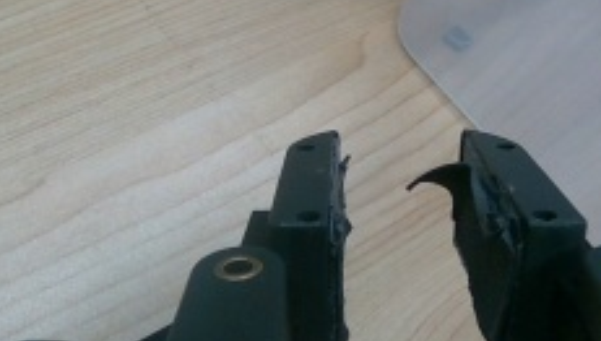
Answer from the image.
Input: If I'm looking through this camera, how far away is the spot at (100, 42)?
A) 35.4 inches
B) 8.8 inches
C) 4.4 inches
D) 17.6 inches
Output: B) 8.8 inches
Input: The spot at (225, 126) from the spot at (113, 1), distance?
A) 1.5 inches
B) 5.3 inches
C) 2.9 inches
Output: C) 2.9 inches
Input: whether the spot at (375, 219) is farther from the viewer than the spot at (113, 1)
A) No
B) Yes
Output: A) No
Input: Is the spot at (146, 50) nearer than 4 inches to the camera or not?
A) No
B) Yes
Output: A) No
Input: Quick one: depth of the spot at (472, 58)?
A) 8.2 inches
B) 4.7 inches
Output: A) 8.2 inches
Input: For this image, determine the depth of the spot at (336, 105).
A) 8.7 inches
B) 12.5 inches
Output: A) 8.7 inches
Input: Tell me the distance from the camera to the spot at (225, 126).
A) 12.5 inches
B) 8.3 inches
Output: B) 8.3 inches
